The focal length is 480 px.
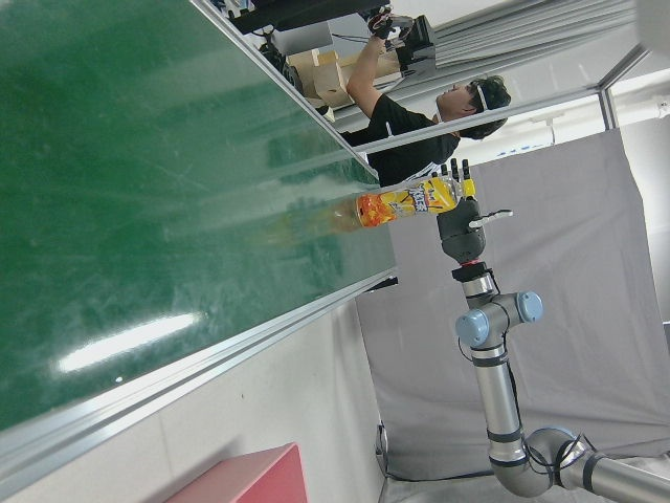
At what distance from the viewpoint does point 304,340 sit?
1.073 meters

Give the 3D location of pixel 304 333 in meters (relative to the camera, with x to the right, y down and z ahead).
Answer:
(-0.073, 0.184, 1.081)

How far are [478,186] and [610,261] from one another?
0.458m

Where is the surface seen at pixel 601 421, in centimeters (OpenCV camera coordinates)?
(82.2, 52.8, 149.5)

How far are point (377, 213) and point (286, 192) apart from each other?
50.0cm

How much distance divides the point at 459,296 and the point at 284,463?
1075mm

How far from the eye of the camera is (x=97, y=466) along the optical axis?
17.69 inches

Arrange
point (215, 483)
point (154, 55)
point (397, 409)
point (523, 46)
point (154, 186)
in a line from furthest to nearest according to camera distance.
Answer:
1. point (523, 46)
2. point (397, 409)
3. point (215, 483)
4. point (154, 55)
5. point (154, 186)

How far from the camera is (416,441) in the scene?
1.637m

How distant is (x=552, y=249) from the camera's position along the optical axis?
59.36 inches

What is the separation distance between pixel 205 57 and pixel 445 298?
1.366 meters

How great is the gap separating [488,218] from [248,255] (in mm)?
939

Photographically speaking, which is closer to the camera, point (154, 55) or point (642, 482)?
point (154, 55)

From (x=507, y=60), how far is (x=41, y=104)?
2836mm

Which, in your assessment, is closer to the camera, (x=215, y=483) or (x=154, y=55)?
(x=154, y=55)

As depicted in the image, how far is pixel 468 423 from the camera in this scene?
1.603 meters

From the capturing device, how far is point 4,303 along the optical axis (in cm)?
16.2

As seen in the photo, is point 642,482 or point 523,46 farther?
point 523,46

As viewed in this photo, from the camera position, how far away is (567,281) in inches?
59.07

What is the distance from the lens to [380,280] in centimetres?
102.8

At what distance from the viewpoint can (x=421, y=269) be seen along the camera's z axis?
1631mm

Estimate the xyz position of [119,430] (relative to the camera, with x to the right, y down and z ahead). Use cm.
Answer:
(-9.1, 7.5, 20.2)

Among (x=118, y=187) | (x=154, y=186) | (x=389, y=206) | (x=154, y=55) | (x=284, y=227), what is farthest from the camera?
(x=389, y=206)
